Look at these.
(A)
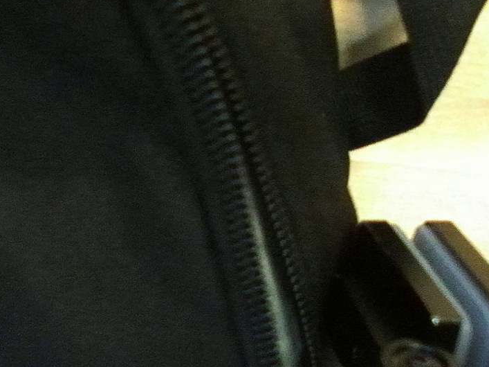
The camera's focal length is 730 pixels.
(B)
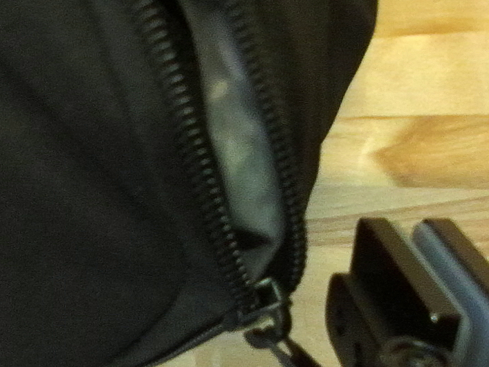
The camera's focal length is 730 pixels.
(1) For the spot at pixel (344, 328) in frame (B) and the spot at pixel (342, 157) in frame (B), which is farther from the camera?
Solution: The spot at pixel (342, 157) in frame (B).
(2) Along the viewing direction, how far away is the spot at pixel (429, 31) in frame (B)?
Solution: Roughly 25.2 cm.
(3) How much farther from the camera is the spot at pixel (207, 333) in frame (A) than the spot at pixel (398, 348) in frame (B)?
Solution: 3.8 cm.
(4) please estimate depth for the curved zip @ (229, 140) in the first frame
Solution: Roughly 12.9 cm.
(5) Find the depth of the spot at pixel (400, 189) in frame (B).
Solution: Roughly 28.2 cm.
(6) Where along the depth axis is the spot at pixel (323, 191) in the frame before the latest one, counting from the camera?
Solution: Roughly 14.9 cm.
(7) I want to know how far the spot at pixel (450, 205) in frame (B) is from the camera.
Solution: Roughly 28.0 cm.
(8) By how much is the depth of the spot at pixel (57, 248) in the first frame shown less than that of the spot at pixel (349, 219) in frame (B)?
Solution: 13.7 cm.
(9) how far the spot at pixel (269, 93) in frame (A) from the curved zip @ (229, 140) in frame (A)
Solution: Roughly 1.2 cm.
